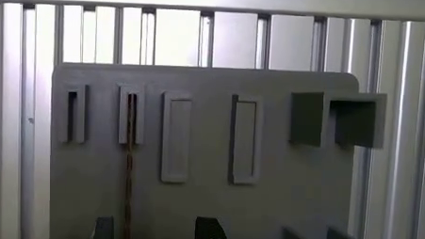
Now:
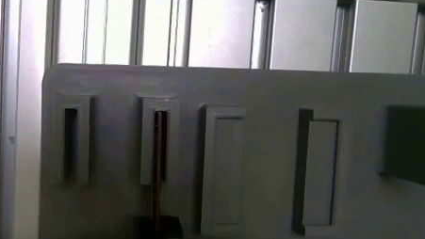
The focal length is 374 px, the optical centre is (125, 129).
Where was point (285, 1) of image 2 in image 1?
[221, 17]
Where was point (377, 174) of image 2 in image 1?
[287, 141]
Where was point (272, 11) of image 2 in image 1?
[213, 24]
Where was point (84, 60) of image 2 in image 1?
[81, 60]
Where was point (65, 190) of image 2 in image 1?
[69, 152]
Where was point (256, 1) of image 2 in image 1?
[202, 17]
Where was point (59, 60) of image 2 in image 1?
[63, 62]
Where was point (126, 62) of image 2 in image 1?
[111, 61]
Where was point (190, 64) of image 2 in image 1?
[156, 63]
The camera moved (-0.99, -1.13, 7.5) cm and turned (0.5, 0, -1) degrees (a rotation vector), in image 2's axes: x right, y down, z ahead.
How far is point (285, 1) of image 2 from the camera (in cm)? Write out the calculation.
Match in image 1: (221, 17)
Lens distortion: small
With the camera's turn undone = (221, 17) rotated by (-0.5, 0, 1) degrees = (223, 22)
Parallax in x = 223 - 285 = -62 px
Pixels from centre = 223 - 125 = 98 px
Depth = (focal length × move right - pixels from centre × move ahead) / parallax = (374 × (-0.99) - 98 × 7.5) / (-62) = (-370.26 - 735) / (-62) = -1105.26 / (-62) = 17.8 cm
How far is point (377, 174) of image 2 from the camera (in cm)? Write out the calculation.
Match in image 1: (287, 141)
Lens distortion: small
With the camera's turn undone = (287, 141) rotated by (-0.5, 0, 1) degrees = (287, 147)
Parallax in x = 287 - 377 = -90 px
Pixels from centre = 287 - 125 = 162 px
Depth = (focal length × move right - pixels from centre × move ahead) / parallax = (374 × (-0.99) - 162 × 7.5) / (-90) = (-370.26 - 1215) / (-90) = -1585.26 / (-90) = 17.6 cm
